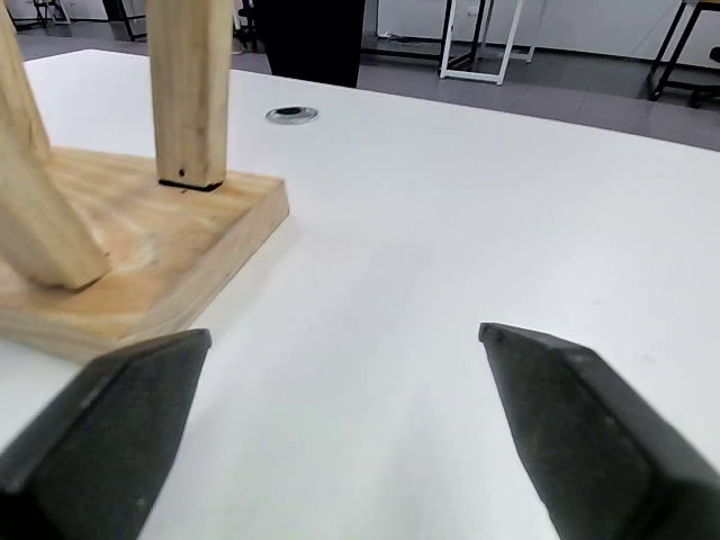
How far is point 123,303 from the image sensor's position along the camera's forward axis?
14.0cm

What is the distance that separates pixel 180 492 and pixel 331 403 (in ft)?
0.185

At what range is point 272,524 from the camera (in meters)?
0.106

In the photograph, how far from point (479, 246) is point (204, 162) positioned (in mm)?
173

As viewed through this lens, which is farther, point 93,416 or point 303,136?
point 303,136

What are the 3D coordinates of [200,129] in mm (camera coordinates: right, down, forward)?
(-89, -95, 195)

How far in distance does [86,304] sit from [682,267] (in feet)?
0.972

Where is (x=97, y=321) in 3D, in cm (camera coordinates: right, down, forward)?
(-10.1, 1.0, 13.3)

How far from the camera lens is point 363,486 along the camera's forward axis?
0.371ft

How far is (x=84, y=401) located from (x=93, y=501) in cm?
1.6

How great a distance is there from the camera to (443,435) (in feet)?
0.403

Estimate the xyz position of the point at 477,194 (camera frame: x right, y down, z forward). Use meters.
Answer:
(0.088, -0.074, 0.249)

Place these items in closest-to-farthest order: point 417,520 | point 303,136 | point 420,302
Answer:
point 417,520
point 420,302
point 303,136

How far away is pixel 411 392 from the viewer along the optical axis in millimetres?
137

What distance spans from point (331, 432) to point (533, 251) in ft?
0.510

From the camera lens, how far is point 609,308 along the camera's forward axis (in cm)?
16.9

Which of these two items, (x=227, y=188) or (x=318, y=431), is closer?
(x=318, y=431)

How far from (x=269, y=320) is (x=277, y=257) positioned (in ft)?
0.163

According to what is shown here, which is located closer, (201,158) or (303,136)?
(201,158)

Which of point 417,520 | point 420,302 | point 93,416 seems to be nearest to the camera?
point 93,416

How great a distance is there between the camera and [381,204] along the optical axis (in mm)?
240

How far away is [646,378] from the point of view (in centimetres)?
14.2

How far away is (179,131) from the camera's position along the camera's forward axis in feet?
0.648
